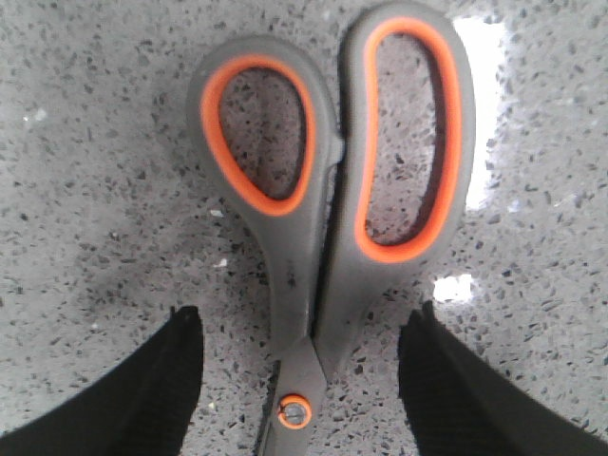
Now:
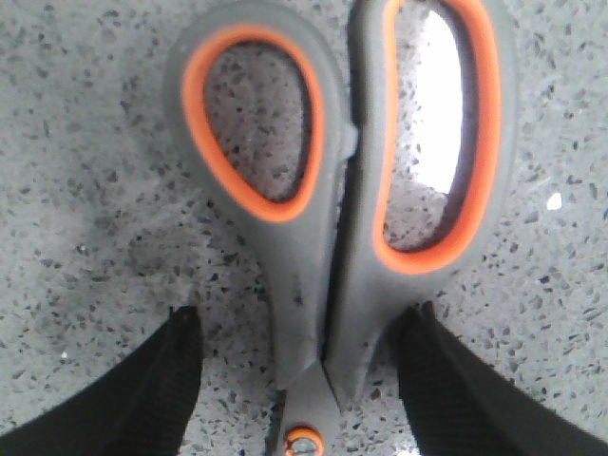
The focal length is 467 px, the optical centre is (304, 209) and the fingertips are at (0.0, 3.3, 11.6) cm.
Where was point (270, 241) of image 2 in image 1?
[269, 232]
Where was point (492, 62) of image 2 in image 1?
[455, 87]
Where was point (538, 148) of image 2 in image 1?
[499, 160]
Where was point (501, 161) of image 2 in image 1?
[461, 169]
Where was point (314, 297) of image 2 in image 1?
[306, 280]
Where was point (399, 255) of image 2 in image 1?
[378, 247]
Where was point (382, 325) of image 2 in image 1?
[363, 307]
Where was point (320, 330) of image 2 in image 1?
[310, 309]
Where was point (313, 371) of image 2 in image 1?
[304, 345]
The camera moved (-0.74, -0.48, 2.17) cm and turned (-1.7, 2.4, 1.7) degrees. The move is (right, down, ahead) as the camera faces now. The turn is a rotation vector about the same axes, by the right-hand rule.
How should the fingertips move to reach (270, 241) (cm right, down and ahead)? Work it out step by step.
Match in image 1: (269, 232)
Lens distortion: small
With the camera's turn undone = (269, 232) rotated by (1.7, -2.4, -1.7) degrees = (250, 220)
Disparity in y = 220 − 241 = -21 px
Pixels from centre = 220 − 209 = 11 px
Depth = (focal length × move down − pixels from centre × move ahead) ÷ disparity = (467 × (-0.48) − 11 × 2.17) ÷ (-21) = (-224.16 − 23.87) ÷ (-21) = -248.03 ÷ (-21) = 11.8 cm
Right of the camera = (x − centre x) × depth ÷ focal length = (270 − 304) × 11.8 ÷ 467 = -0.9 cm
Down from the camera = (y − centre y) × depth ÷ focal length = (241 − 209) × 11.8 ÷ 467 = 0.8 cm
From the fingertips = (right, down, depth) − fingertips = (-0.9, 0.8, 11.8) − (0.0, 3.3, 11.6) = (-0.9, -2.5, 0.2) cm
Between the fingers? no
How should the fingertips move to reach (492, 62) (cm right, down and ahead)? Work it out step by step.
Match in image 1: (455, 87)
Lens distortion: small
With the camera's turn undone = (455, 87) rotated by (1.7, -2.4, -1.7) degrees = (431, 70)
Disparity in x = 431 − 492 = -61 px
Pixels from centre = 431 − 304 = 127 px
Depth = (focal length × move right − pixels from centre × move ahead) ÷ disparity = (467 × (-0.74) − 127 × 2.17) ÷ (-61) = (-345.58 − 275.59) ÷ (-61) = -621.17 ÷ (-61) = 10.2 cm
Right of the camera = (x − centre x) × depth ÷ focal length = (492 − 304) × 10.2 ÷ 467 = 4.1 cm
Down from the camera = (y − centre y) × depth ÷ focal length = (62 − 209) × 10.2 ÷ 467 = -3.2 cm
From the fingertips = (right, down, depth) − fingertips = (4.1, -3.2, 10.2) − (0.0, 3.3, 11.6) = (4.1, -6.5, -1.4) cm
Between the fingers? no
